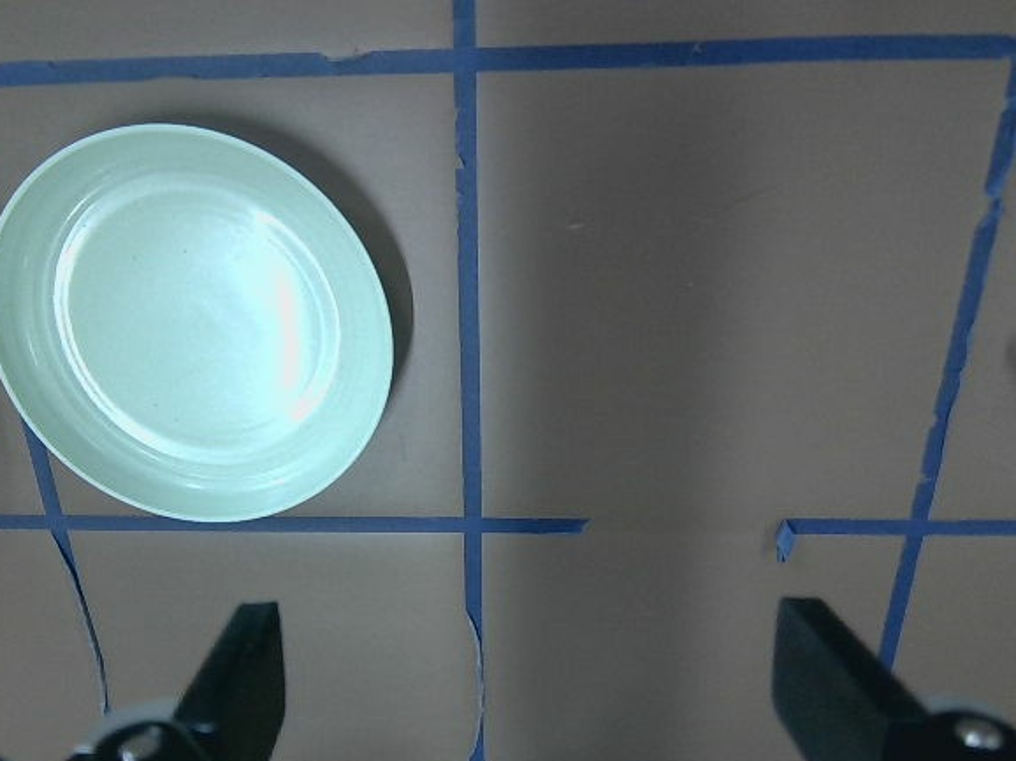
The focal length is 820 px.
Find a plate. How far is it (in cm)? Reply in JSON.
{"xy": [190, 326], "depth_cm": 40.9}
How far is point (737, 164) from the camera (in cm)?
37.0
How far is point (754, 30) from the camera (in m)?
0.348
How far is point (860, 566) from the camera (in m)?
0.450
